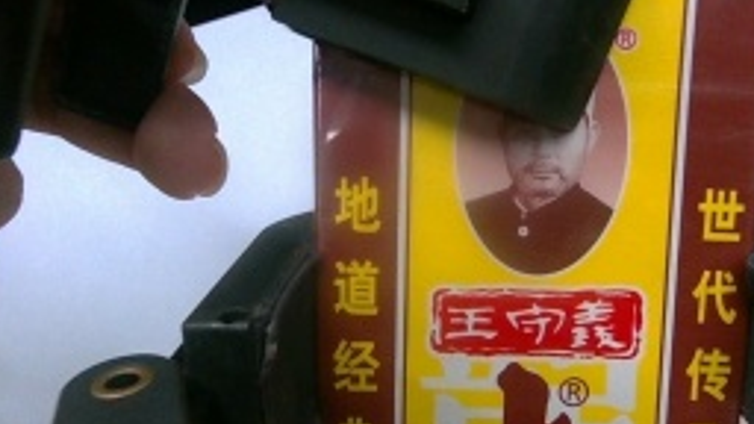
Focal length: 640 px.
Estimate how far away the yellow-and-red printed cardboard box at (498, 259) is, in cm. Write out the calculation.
True size ≈ 5.4 cm
Endpoints: (322, 259), (743, 259)
Size in the image = 743 − 322 = 421 px
Distance = focal length × true size ÷ size in the image = 640 × 5.4 ÷ 421 = 8.2 cm
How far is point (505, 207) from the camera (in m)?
0.081
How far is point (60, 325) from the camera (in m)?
0.306
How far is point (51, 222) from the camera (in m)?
0.362
